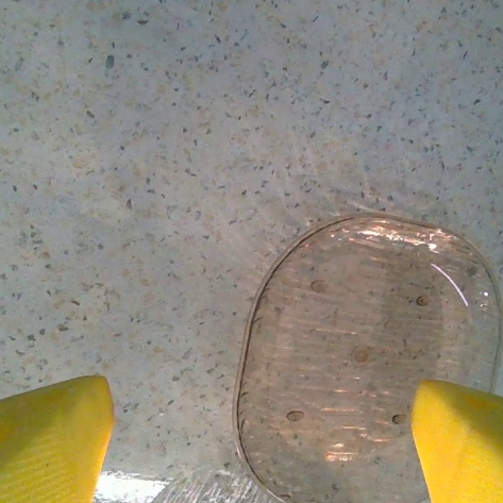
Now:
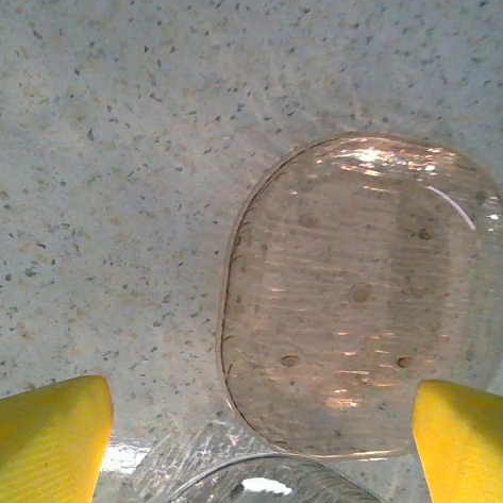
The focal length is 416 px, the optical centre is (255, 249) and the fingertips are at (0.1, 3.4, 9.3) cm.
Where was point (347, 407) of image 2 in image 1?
[344, 461]
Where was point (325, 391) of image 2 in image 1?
[325, 446]
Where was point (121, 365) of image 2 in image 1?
[139, 416]
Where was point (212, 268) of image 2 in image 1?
[229, 328]
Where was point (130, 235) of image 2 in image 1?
[157, 295]
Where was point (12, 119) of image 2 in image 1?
[60, 187]
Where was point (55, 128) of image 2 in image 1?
[98, 196]
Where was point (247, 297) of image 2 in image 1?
[260, 355]
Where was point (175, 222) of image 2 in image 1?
[199, 285]
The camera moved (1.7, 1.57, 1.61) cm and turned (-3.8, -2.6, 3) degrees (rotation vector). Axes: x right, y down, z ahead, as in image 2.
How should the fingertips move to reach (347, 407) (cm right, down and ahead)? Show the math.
Match in image 1: (344, 461)
Lens distortion: small
Corrected for the turn = (344, 461) rotated by (3.8, 2.6, -3) degrees = (371, 424)
Disparity in x = 371 - 347 = 24 px
Pixels from centre = 371 - 255 = 116 px
Depth = (focal length * move right - pixels from centre * move ahead) / disparity = (416 * 1.7 - 116 * 1.61) / 24 = (707.2 - 186.76) / 24 = 520.44 / 24 = 21.7 cm
Right of the camera = (x - centre x) * depth / focal length = (347 - 255) * 21.7 / 416 = 4.8 cm
Down from the camera = (y - centre y) * depth / focal length = (407 - 249) * 21.7 / 416 = 8.2 cm
Offset = (right, down, depth) - fingertips = (4.8, 8.2, 21.7) - (0.1, 3.4, 9.3) = (4.7, 4.8, 12.4) cm
Between the fingers? no
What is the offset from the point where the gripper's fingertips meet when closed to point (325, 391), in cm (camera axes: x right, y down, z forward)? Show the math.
Match in image 1: (325, 446)
Lens distortion: small
Corrected for the turn = (325, 446) rotated by (3.8, 2.6, -3) degrees = (352, 411)
Disparity in x = 352 - 325 = 27 px
Pixels from centre = 352 - 255 = 97 px
Depth = (focal length * move right - pixels from centre * move ahead) / disparity = (416 * 1.7 - 97 * 1.61) / 27 = (707.2 - 156.17) / 27 = 551.03 / 27 = 20.4 cm
Right of the camera = (x - centre x) * depth / focal length = (325 - 255) * 20.4 / 416 = 3.4 cm
Down from the camera = (y - centre y) * depth / focal length = (391 - 249) * 20.4 / 416 = 7.0 cm
Offset = (right, down, depth) - fingertips = (3.4, 7.0, 20.4) - (0.1, 3.4, 9.3) = (3.3, 3.6, 11.1) cm
Between the fingers? no
